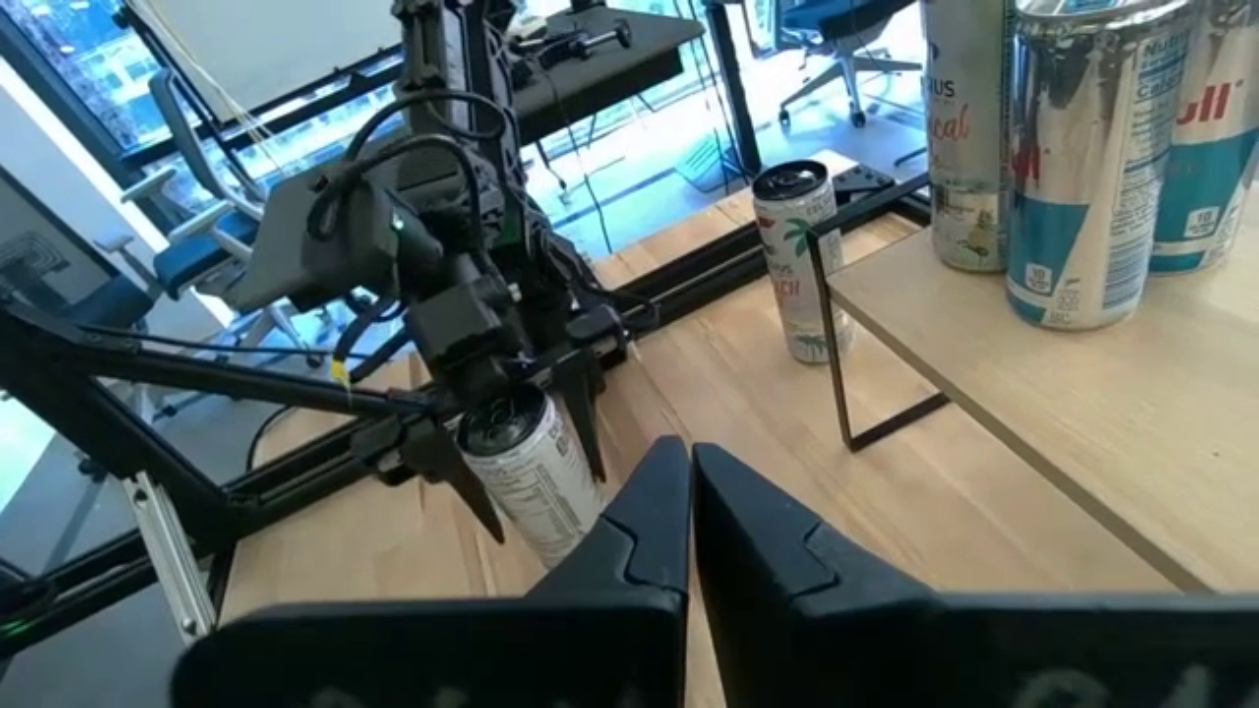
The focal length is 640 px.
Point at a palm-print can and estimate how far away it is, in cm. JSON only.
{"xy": [793, 193], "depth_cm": 44.1}
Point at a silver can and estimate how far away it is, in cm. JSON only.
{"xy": [1098, 48], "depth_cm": 21.2}
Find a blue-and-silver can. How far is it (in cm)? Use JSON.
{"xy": [1212, 158], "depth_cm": 25.2}
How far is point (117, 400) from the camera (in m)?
0.506
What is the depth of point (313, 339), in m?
2.902
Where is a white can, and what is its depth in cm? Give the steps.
Pixel: (518, 443)
Edge pixels: (494, 500), (577, 444)
Size in the image = sqrt((577 - 494)**2 + (500 - 444)**2) = 100 px
Real size ~ 5.7 cm
Depth = focal length * real size / size in the image = 640 * 5.7 / 100 = 36.5 cm
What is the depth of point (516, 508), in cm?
36.4
